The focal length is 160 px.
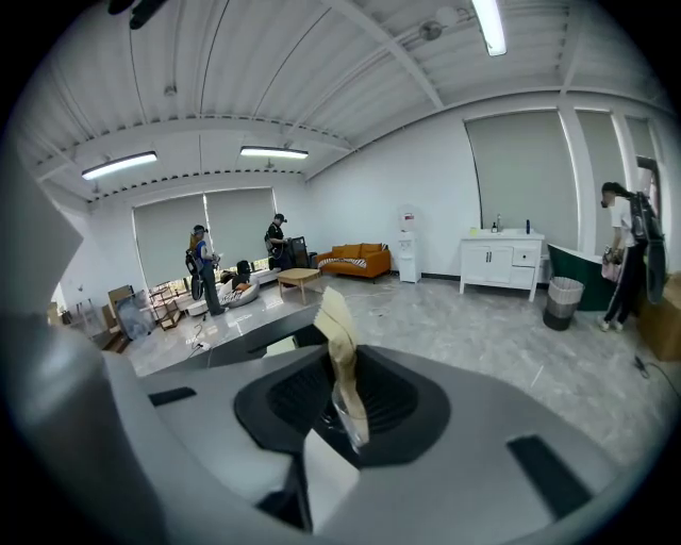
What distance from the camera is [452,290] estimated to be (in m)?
2.045

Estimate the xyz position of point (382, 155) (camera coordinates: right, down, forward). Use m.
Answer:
(0.672, -2.106, 2.650)

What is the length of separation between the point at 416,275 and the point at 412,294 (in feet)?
1.604

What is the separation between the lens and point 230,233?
3269mm

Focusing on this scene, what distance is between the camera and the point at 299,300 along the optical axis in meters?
2.623

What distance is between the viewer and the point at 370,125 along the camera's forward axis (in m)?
2.313

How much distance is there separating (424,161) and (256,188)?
3.767m

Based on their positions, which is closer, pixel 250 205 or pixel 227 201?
pixel 227 201

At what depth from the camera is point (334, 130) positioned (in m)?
2.359

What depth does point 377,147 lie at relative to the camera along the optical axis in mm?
2660

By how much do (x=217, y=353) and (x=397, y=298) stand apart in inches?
82.68

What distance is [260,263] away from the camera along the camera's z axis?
3847mm

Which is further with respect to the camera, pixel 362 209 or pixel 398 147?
pixel 362 209

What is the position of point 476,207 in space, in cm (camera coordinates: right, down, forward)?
(188.1, -87.6, 188.6)

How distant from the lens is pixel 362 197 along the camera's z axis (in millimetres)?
3221

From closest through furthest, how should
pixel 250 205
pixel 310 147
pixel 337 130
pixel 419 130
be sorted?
pixel 419 130, pixel 337 130, pixel 310 147, pixel 250 205

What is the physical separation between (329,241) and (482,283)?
11.637 ft

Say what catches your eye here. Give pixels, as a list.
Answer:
- toothbrush (343, 412)
